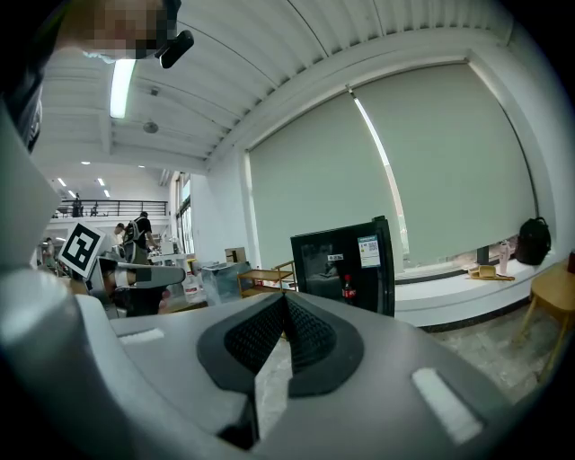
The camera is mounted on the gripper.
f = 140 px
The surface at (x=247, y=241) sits 182.0 cm from the camera.
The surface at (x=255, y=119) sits 157.1 cm from the camera.
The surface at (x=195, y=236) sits 305.0 cm from the camera.
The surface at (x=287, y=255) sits 168.0 cm from the camera.
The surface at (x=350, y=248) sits 46.2 cm from the camera.
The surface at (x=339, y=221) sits 130.6 cm from the camera.
